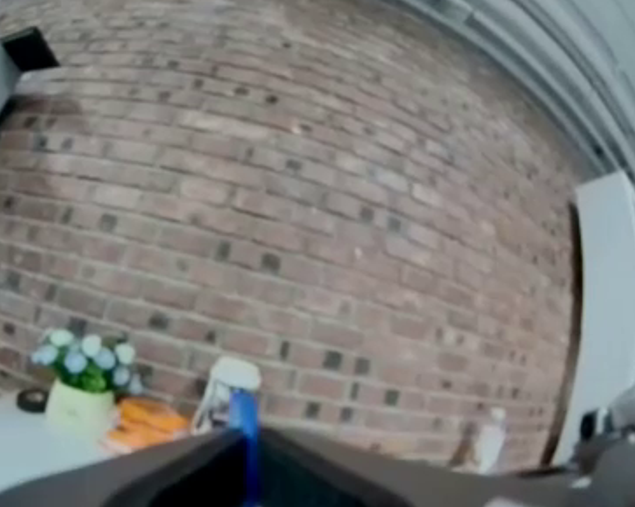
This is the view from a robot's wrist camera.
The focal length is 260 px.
- Say the depth of the surface at (161,125). No need to be exact.
- Approximately 0.52 m.
- Which is nearer to the camera, would you say: the surface at (32,430) or the surface at (35,243)?
- It's the surface at (32,430).
- How far is the surface at (228,140) from me, looking through this camera? No need to be exact.
- 0.57 m, roughly.
- Camera distance of the surface at (114,409)? No need to be exact.
- Somewhere near 0.30 m.
- Are the camera and the surface at (114,182) separated by more than 0.9 m? Return a boolean.
- false
- Estimate depth: the surface at (460,140). No need to be exact.
- Approximately 0.85 m.
